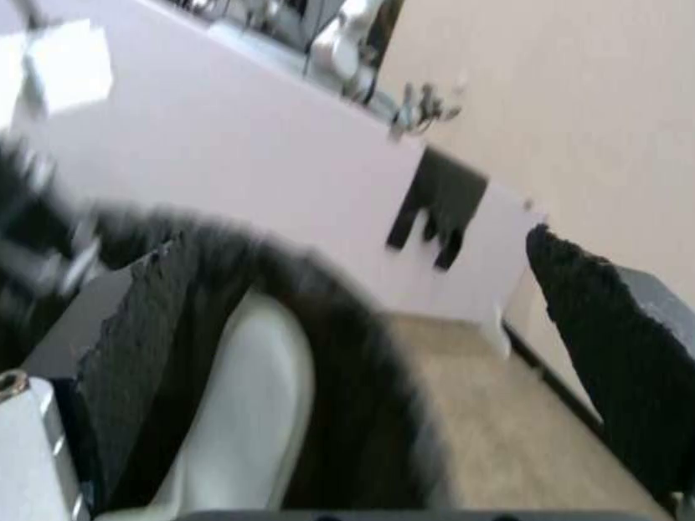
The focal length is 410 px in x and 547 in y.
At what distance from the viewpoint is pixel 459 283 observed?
4.505ft

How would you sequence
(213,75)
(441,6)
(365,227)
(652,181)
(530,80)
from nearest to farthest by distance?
(213,75)
(365,227)
(652,181)
(530,80)
(441,6)

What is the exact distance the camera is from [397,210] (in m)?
1.093

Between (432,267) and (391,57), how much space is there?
1286mm

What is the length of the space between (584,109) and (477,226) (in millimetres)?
558

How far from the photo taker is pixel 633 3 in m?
1.369

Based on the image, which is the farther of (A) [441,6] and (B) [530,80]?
(A) [441,6]

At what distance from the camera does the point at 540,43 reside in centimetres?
159.9

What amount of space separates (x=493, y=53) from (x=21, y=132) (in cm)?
169.6

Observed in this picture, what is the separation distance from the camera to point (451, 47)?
1.918 meters

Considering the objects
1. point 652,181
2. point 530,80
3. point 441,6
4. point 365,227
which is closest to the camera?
point 365,227

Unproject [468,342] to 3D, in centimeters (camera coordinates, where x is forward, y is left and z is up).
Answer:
(141.9, -41.5, -21.1)

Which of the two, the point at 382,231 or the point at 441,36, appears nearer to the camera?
the point at 382,231

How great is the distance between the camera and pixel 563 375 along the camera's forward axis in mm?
1441

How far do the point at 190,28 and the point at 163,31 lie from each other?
0.044 meters

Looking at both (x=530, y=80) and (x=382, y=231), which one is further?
(x=530, y=80)

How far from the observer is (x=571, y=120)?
1.490m

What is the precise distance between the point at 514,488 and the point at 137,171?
94.9cm

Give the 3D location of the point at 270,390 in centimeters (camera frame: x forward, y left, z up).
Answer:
(26.1, 5.0, -6.3)

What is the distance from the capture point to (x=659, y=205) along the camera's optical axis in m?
1.277

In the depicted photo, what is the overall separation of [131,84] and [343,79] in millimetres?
635

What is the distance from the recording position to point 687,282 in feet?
3.983

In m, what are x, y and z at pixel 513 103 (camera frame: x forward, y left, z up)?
(1.664, -0.677, 0.484)
